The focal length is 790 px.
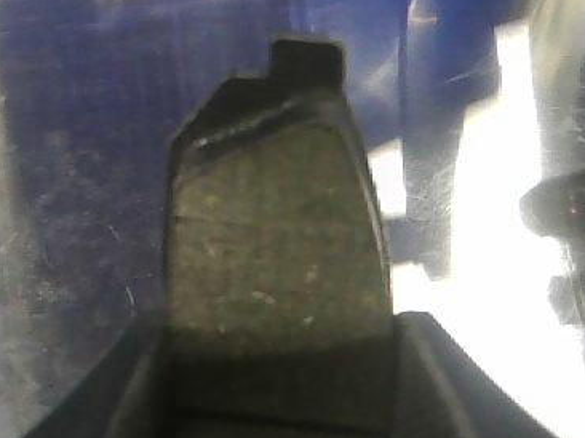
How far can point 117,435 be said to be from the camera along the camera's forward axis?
0.085 m

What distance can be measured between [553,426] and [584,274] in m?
0.094

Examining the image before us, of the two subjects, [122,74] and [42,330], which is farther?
[122,74]

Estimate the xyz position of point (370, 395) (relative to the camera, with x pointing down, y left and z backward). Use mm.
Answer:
(25, -11, -112)

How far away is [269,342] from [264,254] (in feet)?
0.040

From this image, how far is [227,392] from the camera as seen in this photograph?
11.2 cm

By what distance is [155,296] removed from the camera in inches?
14.32

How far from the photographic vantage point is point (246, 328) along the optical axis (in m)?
0.109

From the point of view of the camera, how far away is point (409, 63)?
509 millimetres

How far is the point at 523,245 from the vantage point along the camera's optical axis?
16.62 inches

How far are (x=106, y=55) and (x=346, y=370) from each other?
0.403m

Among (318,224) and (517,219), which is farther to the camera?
(517,219)

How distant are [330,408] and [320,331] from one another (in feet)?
0.039

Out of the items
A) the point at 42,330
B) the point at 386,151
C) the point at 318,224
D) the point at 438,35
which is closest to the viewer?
the point at 318,224

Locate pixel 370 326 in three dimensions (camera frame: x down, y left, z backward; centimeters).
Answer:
(1.5, -1.1, -10.9)

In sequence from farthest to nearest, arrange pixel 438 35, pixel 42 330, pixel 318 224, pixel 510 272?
pixel 438 35 > pixel 510 272 > pixel 42 330 > pixel 318 224

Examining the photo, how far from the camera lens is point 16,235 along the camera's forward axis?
391 millimetres

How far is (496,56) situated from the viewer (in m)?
0.524

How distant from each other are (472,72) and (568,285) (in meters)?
0.165

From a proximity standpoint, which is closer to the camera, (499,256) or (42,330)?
(42,330)

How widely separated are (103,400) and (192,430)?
0.081 ft

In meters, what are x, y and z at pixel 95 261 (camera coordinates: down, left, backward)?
(0.020, 0.096, -0.383)

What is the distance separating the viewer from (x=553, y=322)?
15.52 inches
